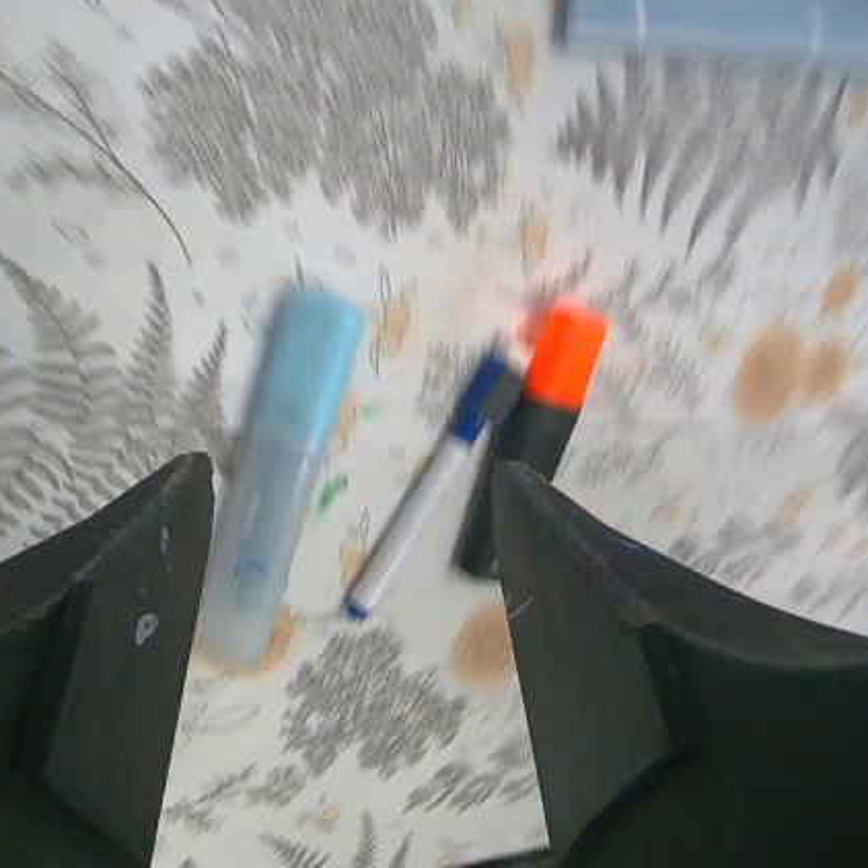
In a mirrored copy of the camera image, which side of the light-blue cap @ (319, 323) would the bright orange cap @ (570, 338) appear on: right or left?
left
When pixel columns are numbered from the right, which object has the smaller column index, the light-blue cap @ (319, 323) or the bright orange cap @ (570, 338)?
the bright orange cap
